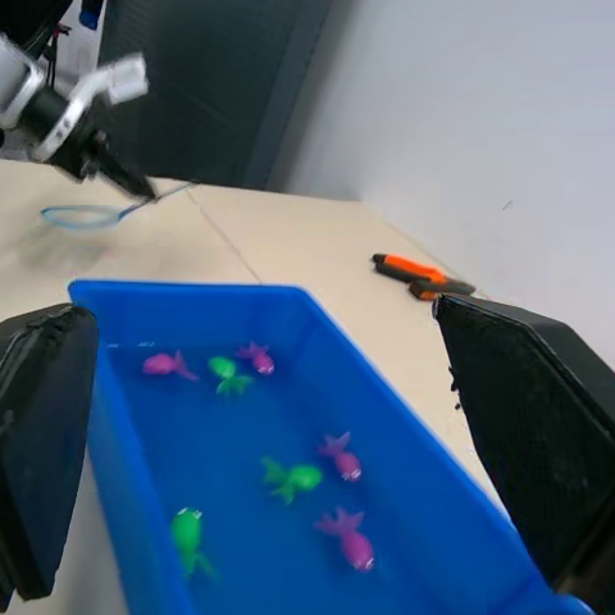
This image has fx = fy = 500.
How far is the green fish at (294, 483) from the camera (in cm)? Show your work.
Physical size: about 3.2 cm
Endpoints: (264, 478), (314, 487)
Apparent size = sqrt((314 - 264)^2 + (487 - 478)^2) = 51 px
Distance from the camera = focal length * physical size / apparent size = 500 * 3.2 / 51 = 31.4 cm
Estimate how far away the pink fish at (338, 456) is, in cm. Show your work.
Physical size: about 3.2 cm
Endpoints: (332, 437), (347, 480)
Apparent size = sqrt((347 - 332)^2 + (480 - 437)^2) = 46 px
Distance from the camera = focal length * physical size / apparent size = 500 * 3.2 / 46 = 34.8 cm
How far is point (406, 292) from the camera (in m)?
0.69
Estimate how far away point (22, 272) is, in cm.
44.1
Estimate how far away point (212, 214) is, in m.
0.71
